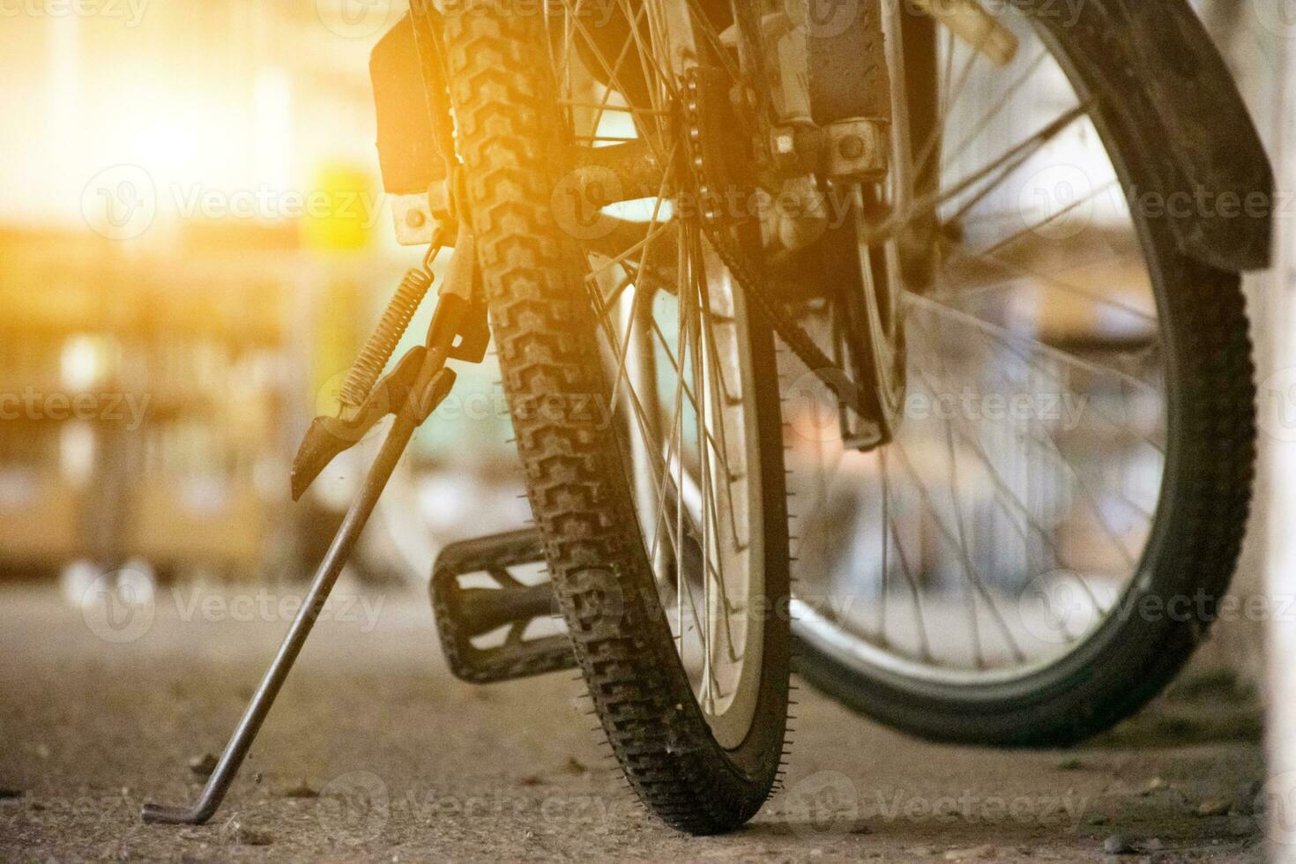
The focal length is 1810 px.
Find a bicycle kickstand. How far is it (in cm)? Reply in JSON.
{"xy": [319, 450], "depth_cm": 86.7}
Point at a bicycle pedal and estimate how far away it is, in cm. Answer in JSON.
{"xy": [498, 609], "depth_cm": 92.7}
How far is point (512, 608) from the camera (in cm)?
92.4
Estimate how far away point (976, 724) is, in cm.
114.9
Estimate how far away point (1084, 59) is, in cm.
103.9
